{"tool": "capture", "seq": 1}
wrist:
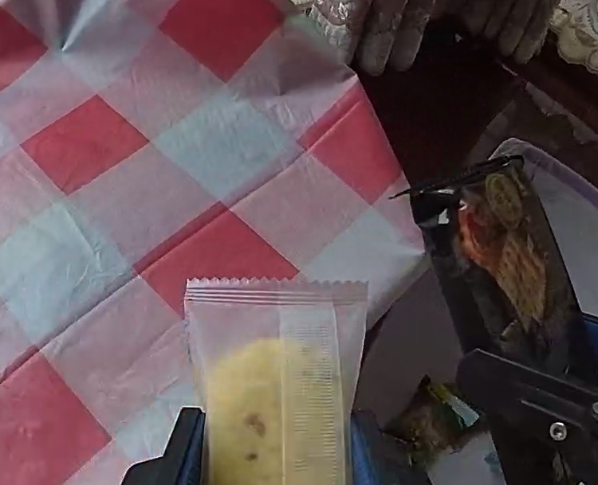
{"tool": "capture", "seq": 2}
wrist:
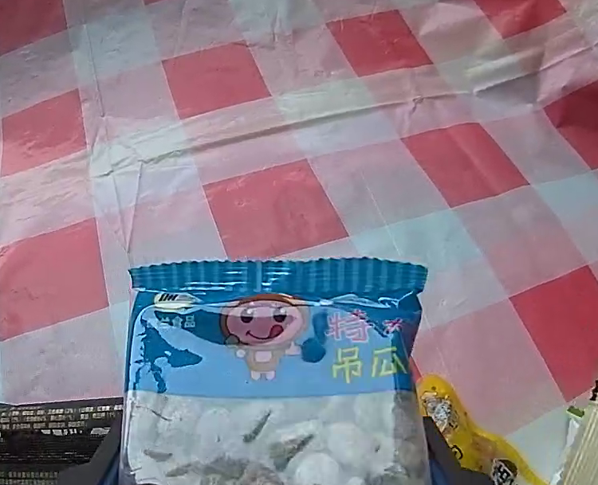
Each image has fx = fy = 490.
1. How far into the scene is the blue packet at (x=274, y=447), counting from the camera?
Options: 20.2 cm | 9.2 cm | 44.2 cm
9.2 cm
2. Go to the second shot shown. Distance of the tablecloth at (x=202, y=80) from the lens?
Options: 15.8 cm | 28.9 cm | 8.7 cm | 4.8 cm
28.9 cm
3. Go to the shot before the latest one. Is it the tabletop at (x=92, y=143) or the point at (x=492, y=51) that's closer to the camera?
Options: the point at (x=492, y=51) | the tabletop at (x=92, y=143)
the tabletop at (x=92, y=143)
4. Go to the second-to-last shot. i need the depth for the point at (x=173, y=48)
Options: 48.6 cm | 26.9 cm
26.9 cm
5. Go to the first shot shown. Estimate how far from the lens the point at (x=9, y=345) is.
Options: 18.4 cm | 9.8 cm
18.4 cm
